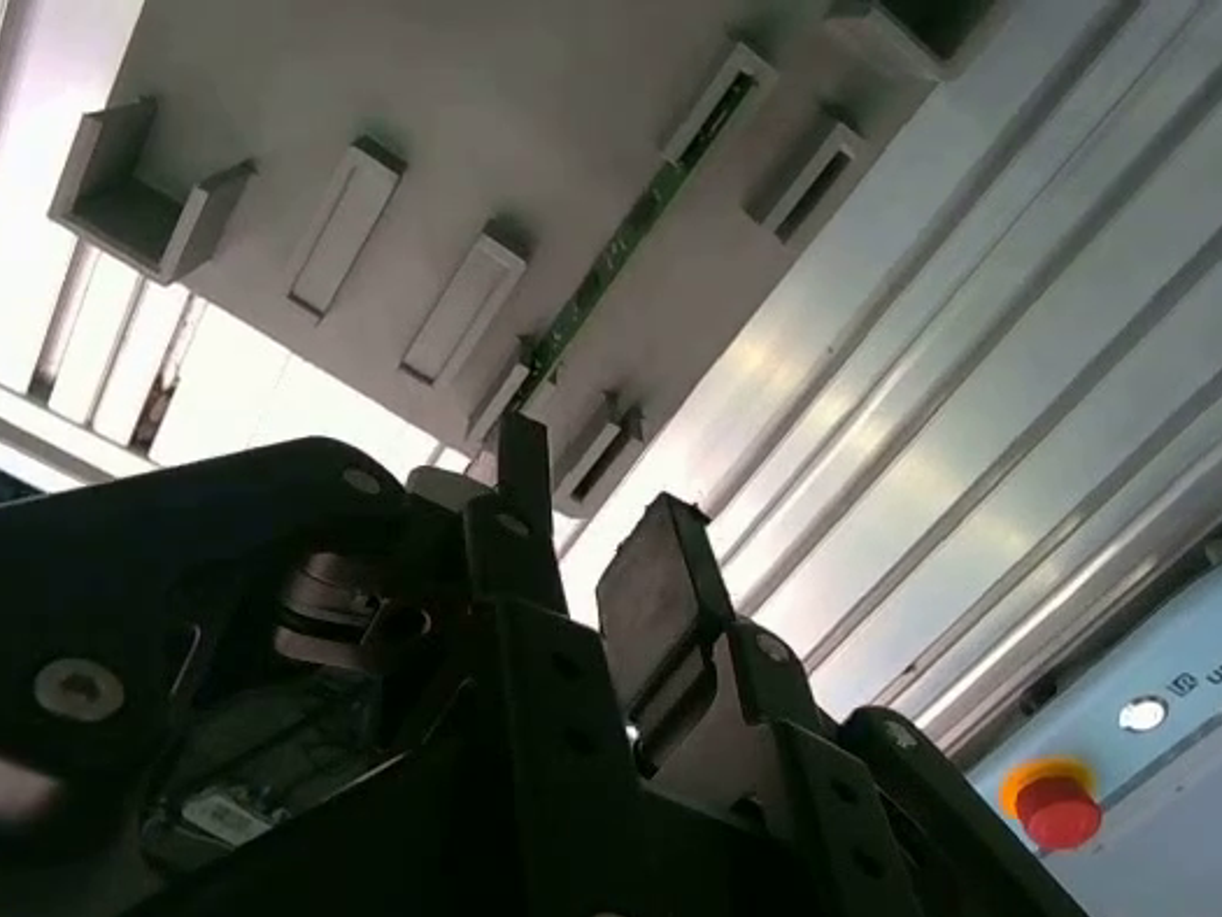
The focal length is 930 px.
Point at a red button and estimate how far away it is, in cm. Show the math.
Location: (1057, 813)
Edges: (1031, 782), (1083, 843)
Size in pixels = sqrt((1083 - 1031)**2 + (843 - 782)**2) = 80 px
True size ~ 2.9 cm
Depth = focal length * true size / size in pixels = 930 * 2.9 / 80 = 33.7 cm
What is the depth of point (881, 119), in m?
0.28
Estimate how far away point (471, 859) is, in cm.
7.6
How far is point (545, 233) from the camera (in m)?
0.29
